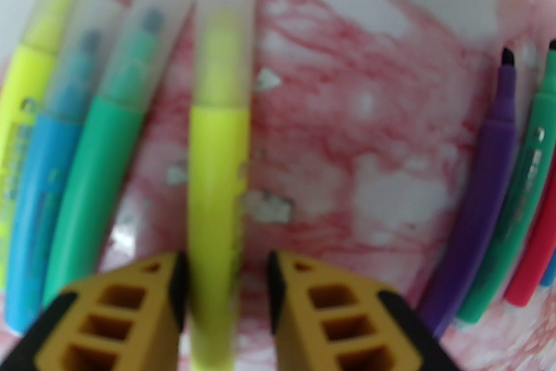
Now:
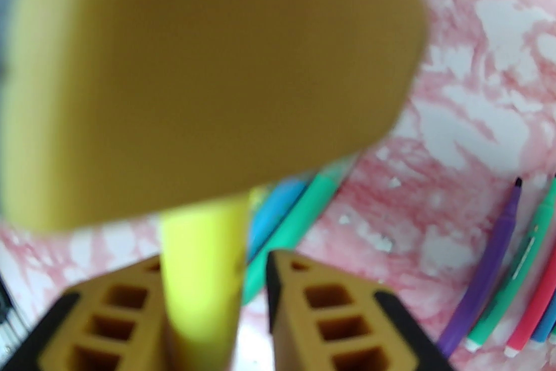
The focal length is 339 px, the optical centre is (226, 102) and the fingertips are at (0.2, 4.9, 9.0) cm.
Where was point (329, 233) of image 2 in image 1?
[155, 205]
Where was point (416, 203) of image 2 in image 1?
[322, 117]
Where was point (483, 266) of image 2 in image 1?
[470, 209]
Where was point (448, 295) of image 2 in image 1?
[416, 266]
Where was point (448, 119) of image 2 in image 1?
out of view
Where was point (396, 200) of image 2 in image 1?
[277, 117]
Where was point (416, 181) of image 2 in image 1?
[314, 71]
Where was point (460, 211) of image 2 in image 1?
[416, 119]
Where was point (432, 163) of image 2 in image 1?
[341, 29]
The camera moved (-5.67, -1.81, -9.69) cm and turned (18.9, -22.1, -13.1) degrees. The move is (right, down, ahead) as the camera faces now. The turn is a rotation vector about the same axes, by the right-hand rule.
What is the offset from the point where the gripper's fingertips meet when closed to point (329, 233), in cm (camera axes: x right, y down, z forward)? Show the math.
Match in image 1: (155, 205)
Lens distortion: too large to triangulate
Depth ~ 18.0 cm
Right of the camera ~ 6.0 cm
Down from the camera ~ 7.6 cm
Offset = (right, down, depth) - fingertips = (6.0, 7.6, 18.0) - (0.2, 4.9, 9.0) = (5.8, 2.7, 9.0) cm
If I closed now, would that point be between the fingertips? no
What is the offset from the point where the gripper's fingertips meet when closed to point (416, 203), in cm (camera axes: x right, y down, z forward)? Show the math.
Match in image 1: (322, 117)
Lens distortion: too large to triangulate
Depth ~ 16.5 cm
Right of the camera ~ 11.0 cm
Down from the camera ~ 5.9 cm
Offset = (right, down, depth) - fingertips = (11.0, 5.9, 16.5) - (0.2, 4.9, 9.0) = (10.8, 1.0, 7.5) cm
If I closed now, would that point be between the fingertips? no
